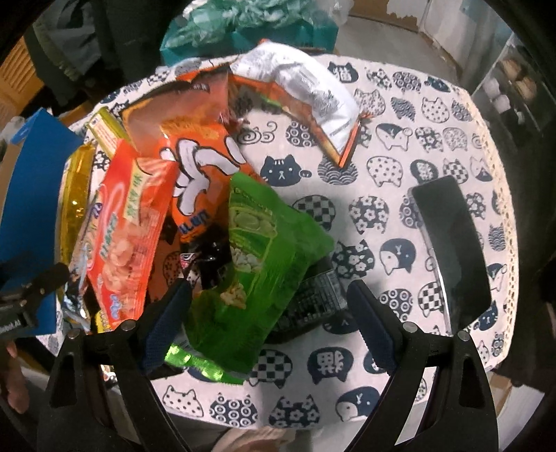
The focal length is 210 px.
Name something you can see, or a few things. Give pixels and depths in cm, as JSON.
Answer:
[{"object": "cat-print tablecloth", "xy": [400, 139], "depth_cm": 19.6}, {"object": "green snack bag", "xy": [264, 264], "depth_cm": 10.2}, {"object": "dark phone", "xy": [452, 250], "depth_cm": 15.4}]

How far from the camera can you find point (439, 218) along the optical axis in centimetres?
16.4

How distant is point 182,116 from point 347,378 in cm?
23.0

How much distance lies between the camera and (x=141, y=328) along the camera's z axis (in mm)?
66

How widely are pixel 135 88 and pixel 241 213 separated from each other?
29.3 cm

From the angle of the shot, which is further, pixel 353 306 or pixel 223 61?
pixel 223 61

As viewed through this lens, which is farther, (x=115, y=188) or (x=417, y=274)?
(x=417, y=274)

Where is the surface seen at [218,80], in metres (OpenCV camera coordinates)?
(-0.038, -0.107, 0.130)

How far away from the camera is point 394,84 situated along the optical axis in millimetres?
197

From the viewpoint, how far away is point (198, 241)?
0.139m

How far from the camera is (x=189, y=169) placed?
0.119 m

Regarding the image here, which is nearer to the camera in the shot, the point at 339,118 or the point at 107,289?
the point at 107,289

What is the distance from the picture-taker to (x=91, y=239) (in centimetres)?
12.4

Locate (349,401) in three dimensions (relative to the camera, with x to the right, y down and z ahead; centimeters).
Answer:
(6.6, 14.5, 12.2)

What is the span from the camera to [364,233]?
181 millimetres

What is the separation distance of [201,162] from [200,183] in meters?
0.013

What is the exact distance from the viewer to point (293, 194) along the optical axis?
0.196 m

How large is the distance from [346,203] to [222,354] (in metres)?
0.161
